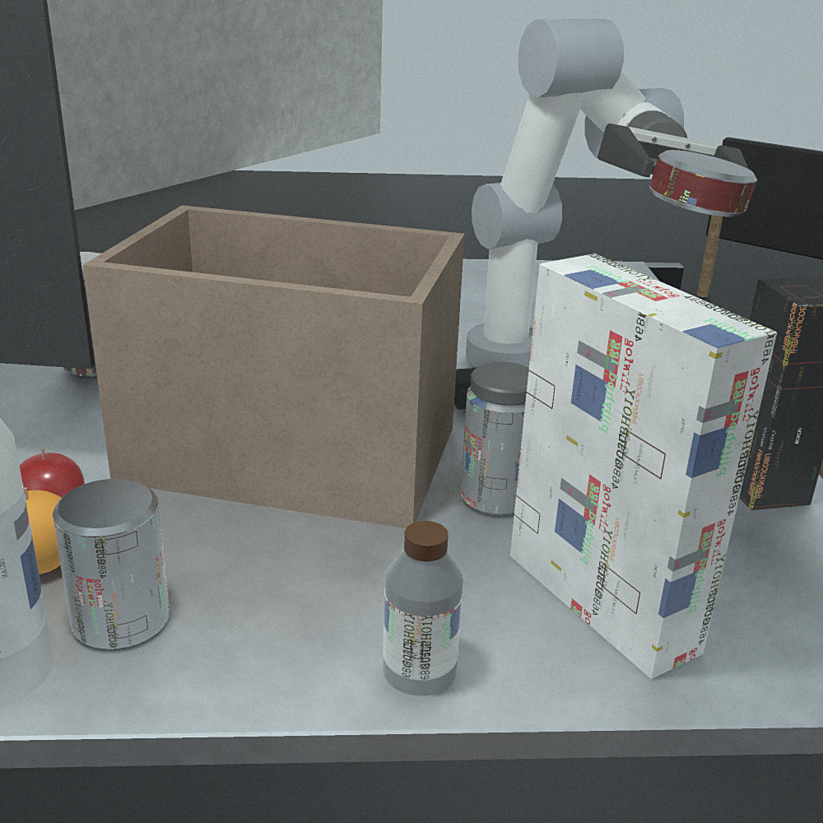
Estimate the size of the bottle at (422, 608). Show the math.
Actual size ≈ 12.9 cm
Opposite edges: (418, 694), (427, 521)
Size in pixels = √((427 − 418)² + (694 − 521)²) = 173 px
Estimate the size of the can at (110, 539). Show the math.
Actual size ≈ 12.7 cm
Opposite edges: (100, 479), (128, 647)
Size in pixels = √((128 − 100)² + (647 − 479)²) = 170 px
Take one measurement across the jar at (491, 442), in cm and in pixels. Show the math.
Actual size ≈ 14.1 cm
Opposite edges: (484, 513), (499, 362)
Size in pixels = √((499 − 484)² + (513 − 362)²) = 152 px
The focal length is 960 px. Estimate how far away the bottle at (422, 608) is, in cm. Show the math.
Distance from the camera = focal length × actual size / size in pixels = 960 × 12.9 / 173 = 71.6 cm
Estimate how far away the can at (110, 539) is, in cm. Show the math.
Distance from the camera = focal length × actual size / size in pixels = 960 × 12.7 / 170 = 71.7 cm
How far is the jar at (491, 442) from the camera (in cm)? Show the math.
Distance from the camera = focal length × actual size / size in pixels = 960 × 14.1 / 152 = 89.1 cm
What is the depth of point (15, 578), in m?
0.64
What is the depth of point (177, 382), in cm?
85.7
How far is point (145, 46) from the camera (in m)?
4.55
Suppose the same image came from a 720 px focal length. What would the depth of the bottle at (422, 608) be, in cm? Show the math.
Distance from the camera = focal length × actual size / size in pixels = 720 × 12.9 / 173 = 53.7 cm
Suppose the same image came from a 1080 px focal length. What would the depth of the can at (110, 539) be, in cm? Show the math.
Distance from the camera = focal length × actual size / size in pixels = 1080 × 12.7 / 170 = 80.7 cm
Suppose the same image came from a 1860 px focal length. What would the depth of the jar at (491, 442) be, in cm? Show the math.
Distance from the camera = focal length × actual size / size in pixels = 1860 × 14.1 / 152 = 172.5 cm
